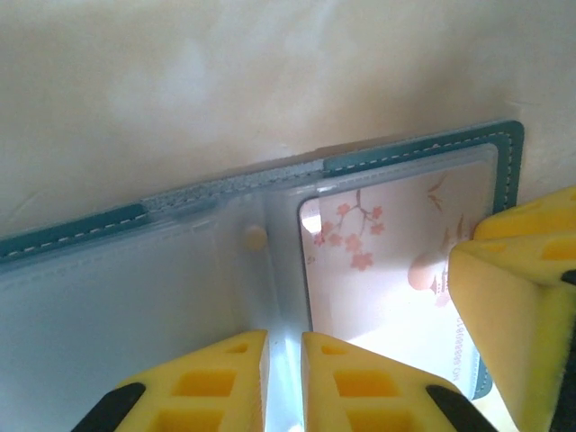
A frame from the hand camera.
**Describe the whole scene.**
An open teal holder with stitched edges and clear plastic sleeves lies on a pale surface. A pale card with a pink blossom design sits in the right-hand sleeve. Yellow gripper fingers reach in from the bottom and right edges.

**Figure out the distance from the fingertips to the small round stud located at x=256, y=237. Give it in cm. A rough figure will do.**
3 cm

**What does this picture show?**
It shows yellow gripper fingers over an open teal card holder with a pale, blossom-patterned card inside.

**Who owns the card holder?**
The photo can't tell us that.

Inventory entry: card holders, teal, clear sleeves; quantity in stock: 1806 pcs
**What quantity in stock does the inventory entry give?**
1806 pcs

**how far is the pale credit card located at x=387, y=243 off the gripper centerline, left or right? Give it in cm. A rough figure will do.**
right 3 cm

